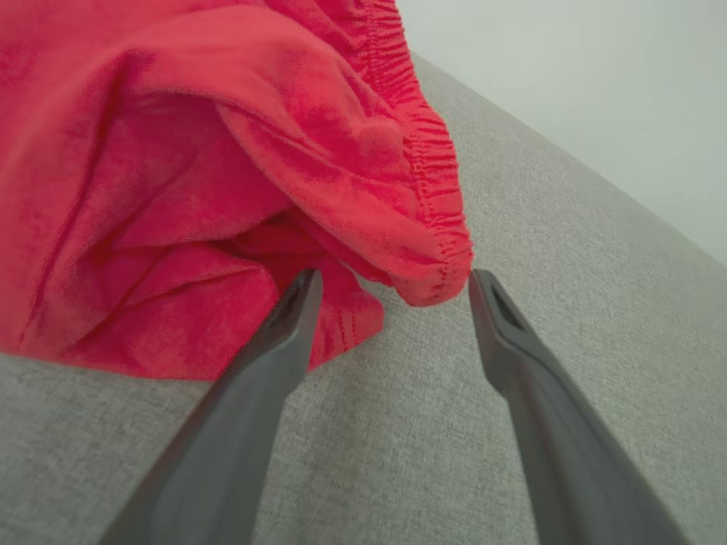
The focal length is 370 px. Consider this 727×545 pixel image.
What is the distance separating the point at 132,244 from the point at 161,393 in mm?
45

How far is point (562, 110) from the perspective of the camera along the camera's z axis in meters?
0.431

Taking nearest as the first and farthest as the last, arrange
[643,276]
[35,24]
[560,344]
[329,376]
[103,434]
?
1. [35,24]
2. [103,434]
3. [329,376]
4. [560,344]
5. [643,276]

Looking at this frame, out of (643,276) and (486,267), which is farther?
(643,276)

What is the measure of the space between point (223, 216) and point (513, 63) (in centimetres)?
44.4

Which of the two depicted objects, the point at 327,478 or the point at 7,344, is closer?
the point at 7,344

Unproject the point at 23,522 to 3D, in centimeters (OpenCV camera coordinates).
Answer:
(-7.7, 5.7, 8.3)

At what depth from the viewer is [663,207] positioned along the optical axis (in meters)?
0.482

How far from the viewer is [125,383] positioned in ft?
0.335

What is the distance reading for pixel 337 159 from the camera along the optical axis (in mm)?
82

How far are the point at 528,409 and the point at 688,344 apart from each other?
0.243 m

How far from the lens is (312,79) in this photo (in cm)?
7.4

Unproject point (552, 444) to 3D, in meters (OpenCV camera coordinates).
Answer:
(0.033, 0.030, 0.062)

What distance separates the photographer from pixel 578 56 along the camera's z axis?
383 mm

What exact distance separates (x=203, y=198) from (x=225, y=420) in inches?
1.88

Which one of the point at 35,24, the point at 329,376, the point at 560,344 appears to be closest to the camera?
the point at 35,24

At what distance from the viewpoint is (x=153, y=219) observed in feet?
0.272

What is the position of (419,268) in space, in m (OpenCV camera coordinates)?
(0.015, -0.001, 0.094)

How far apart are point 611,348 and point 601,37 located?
360 mm

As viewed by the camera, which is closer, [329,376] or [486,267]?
[329,376]

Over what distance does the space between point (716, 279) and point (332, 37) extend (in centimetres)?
39.3

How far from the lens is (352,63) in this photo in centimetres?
11.7

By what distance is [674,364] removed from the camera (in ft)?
0.694
